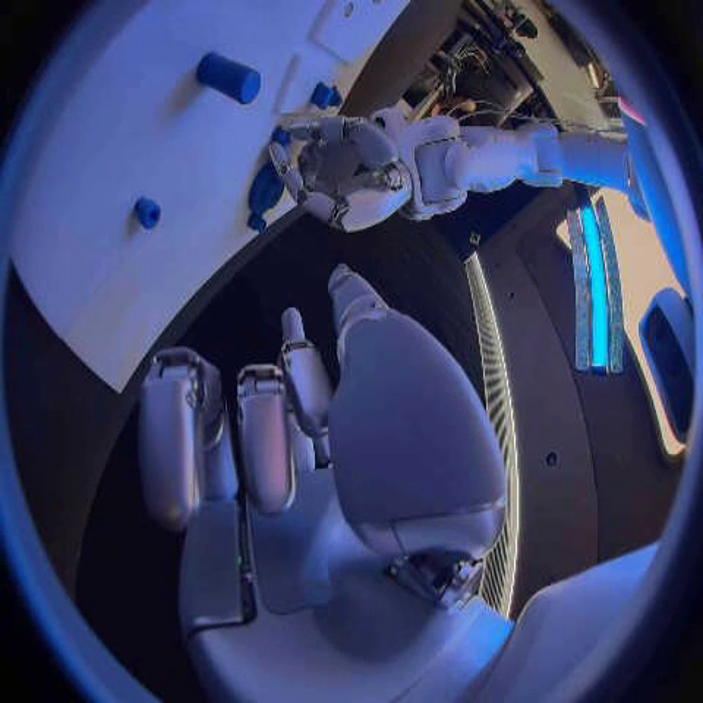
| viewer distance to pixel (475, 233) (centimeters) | 232.6 |
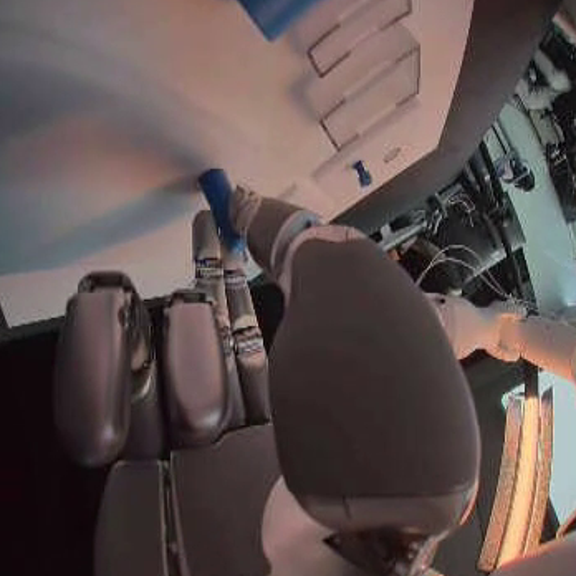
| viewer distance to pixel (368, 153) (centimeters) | 19.9 |
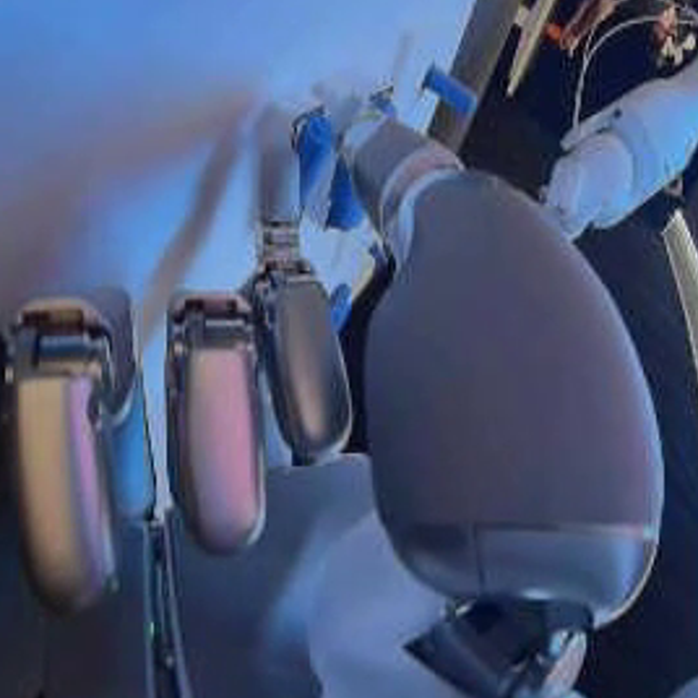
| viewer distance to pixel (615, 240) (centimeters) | 179.4 |
